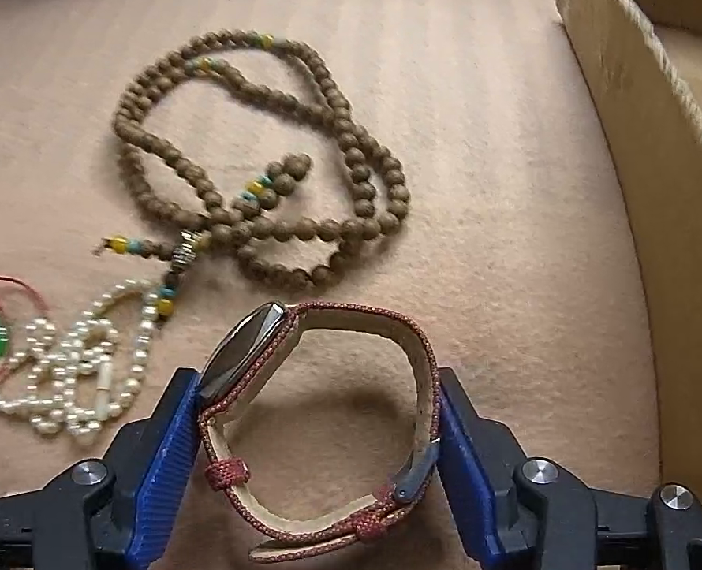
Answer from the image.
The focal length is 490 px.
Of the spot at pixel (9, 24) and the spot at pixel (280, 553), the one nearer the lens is the spot at pixel (280, 553).
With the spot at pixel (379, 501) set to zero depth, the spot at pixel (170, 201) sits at six centimetres.
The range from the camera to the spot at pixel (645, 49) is ten centimetres.
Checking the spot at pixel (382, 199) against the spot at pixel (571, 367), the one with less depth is the spot at pixel (571, 367).
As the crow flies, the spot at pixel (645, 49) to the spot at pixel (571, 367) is nine centimetres.
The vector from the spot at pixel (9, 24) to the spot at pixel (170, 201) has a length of twenty-four centimetres.
